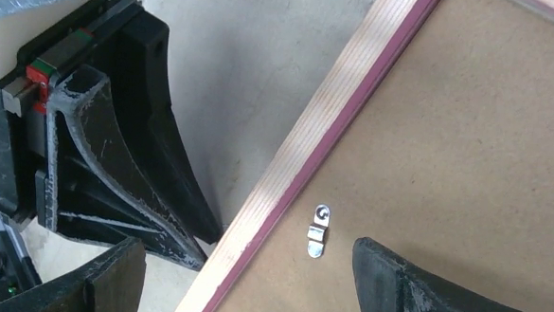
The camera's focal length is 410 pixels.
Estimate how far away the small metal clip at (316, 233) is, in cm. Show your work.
Physical size ≈ 2.4 cm
Opposite edges: (312, 256), (323, 205)
Size in the image = sqrt((323 - 312)^2 + (256 - 205)^2) = 52 px
Distance = focal length * physical size / size in the image = 410 * 2.4 / 52 = 18.9 cm
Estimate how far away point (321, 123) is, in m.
0.17
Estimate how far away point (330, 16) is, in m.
0.18
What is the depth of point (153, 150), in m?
0.20
